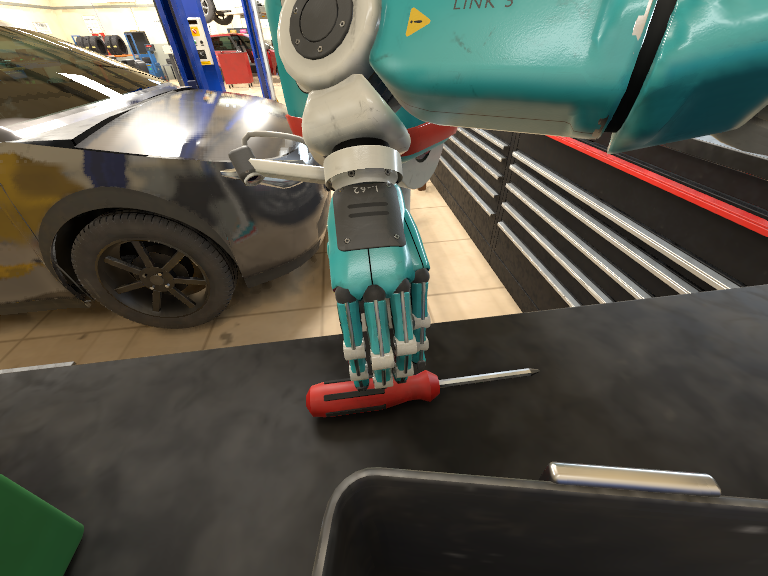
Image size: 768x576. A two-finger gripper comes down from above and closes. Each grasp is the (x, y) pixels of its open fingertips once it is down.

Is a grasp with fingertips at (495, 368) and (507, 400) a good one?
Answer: Yes

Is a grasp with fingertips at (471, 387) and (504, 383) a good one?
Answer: No

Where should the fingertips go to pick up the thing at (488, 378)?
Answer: [[481, 371], [494, 400]]

